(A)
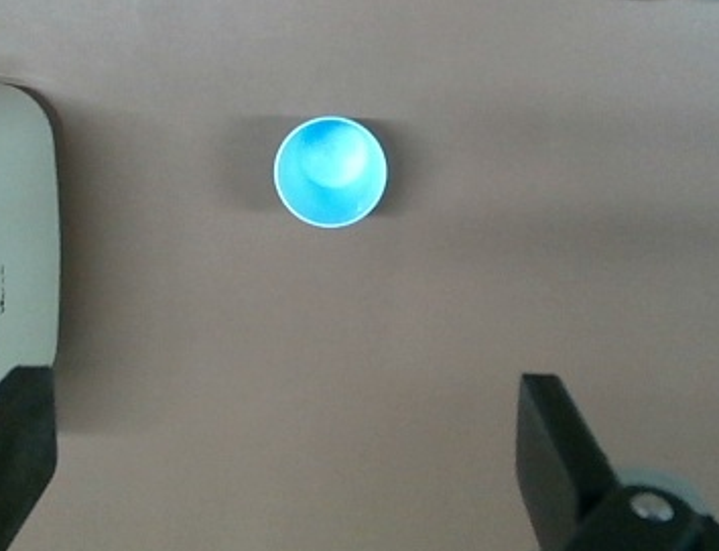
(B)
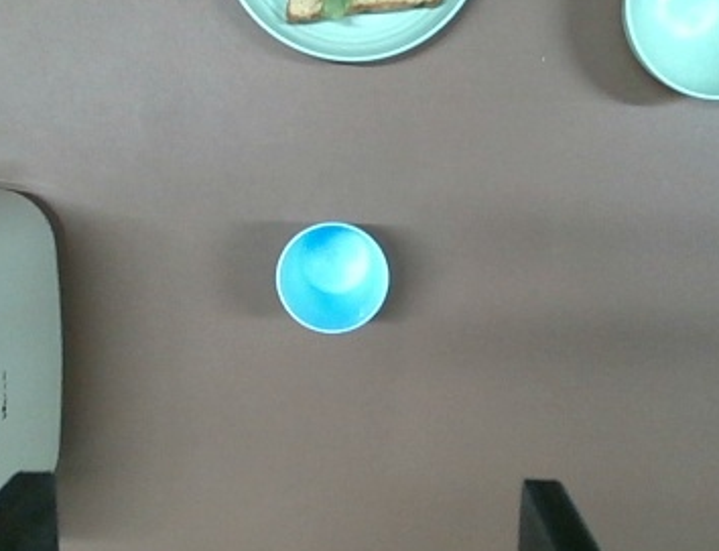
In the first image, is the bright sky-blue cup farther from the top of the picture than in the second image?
no
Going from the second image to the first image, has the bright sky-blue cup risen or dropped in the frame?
risen
